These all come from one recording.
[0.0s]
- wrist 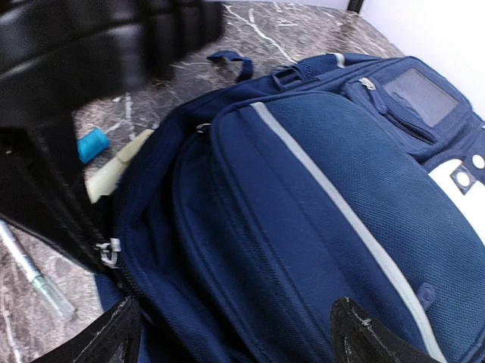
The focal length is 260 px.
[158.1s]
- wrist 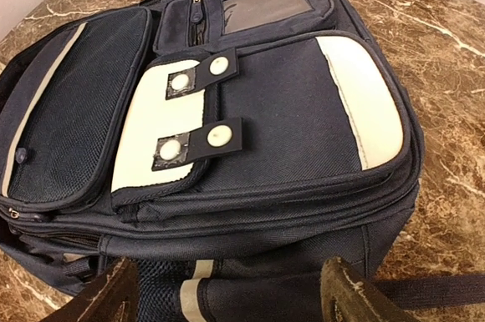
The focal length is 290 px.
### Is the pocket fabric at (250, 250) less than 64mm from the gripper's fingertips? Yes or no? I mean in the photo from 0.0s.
yes

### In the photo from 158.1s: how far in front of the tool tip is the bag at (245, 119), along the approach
about 98mm

